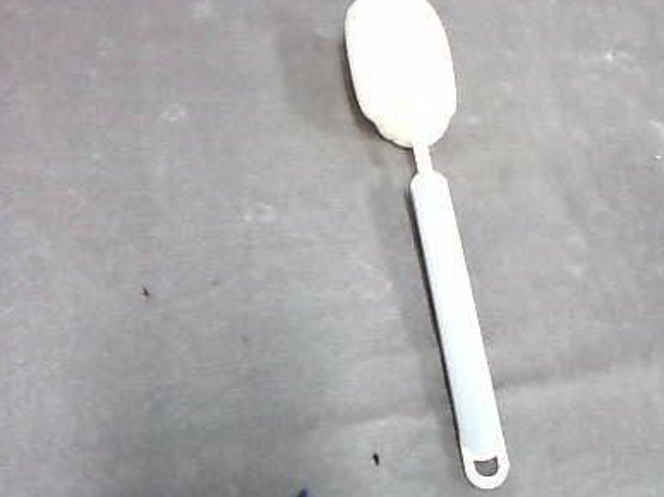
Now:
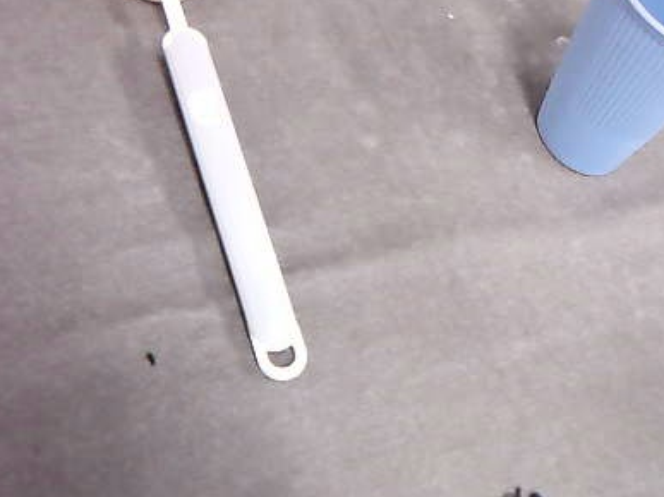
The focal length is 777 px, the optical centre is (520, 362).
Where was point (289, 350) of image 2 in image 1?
[493, 460]
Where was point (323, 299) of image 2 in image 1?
[526, 414]
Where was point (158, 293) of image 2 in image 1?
[387, 400]
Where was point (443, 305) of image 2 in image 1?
[636, 428]
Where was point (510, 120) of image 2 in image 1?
out of view
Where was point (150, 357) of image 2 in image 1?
[375, 457]
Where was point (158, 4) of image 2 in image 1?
[409, 149]
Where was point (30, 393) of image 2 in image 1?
[276, 481]
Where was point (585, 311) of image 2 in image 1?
out of view
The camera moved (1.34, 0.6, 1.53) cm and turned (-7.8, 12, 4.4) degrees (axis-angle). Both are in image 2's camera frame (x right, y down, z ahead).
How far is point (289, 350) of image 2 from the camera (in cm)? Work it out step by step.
Match in image 1: (493, 460)
Lens distortion: small
Without the rotation = (493, 460) rotated by (7.8, -12, -4.4) degrees = (331, 363)
Parallax in x = 331 - 289 = 42 px
Pixels from centre = 331 - 520 = -189 px
Depth = (focal length * move right - pixels from centre * move ahead) / parallax = (777 * 1.34 - (-189) * 1.53) / 42 = (1041.18 - (-289.17)) / 42 = 1330.35 / 42 = 31.7 cm
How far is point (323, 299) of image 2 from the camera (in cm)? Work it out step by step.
Match in image 1: (526, 414)
Lens distortion: small
Without the rotation = (526, 414) rotated by (7.8, -12, -4.4) degrees = (361, 313)
Parallax in x = 361 - 323 = 38 px
Pixels from centre = 361 - 520 = -159 px
Depth = (focal length * move right - pixels from centre * move ahead) / parallax = (777 * 1.34 - (-159) * 1.53) / 38 = (1041.18 - (-243.27)) / 38 = 1284.45 / 38 = 33.8 cm
